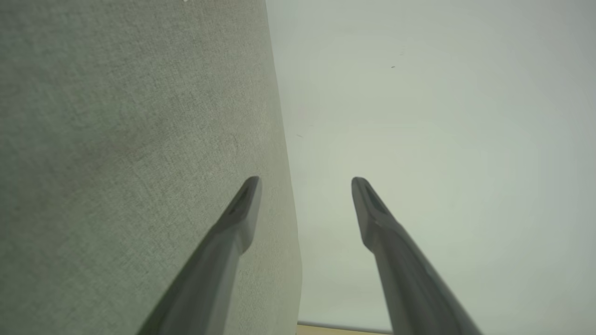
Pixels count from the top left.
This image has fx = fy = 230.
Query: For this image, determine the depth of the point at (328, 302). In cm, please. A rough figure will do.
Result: 118
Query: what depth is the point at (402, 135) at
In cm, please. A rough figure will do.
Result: 63
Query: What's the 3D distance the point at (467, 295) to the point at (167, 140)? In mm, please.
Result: 1314
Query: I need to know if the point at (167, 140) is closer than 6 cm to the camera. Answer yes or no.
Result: No
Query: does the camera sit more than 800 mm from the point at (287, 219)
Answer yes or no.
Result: No
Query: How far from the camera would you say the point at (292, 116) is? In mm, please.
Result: 641
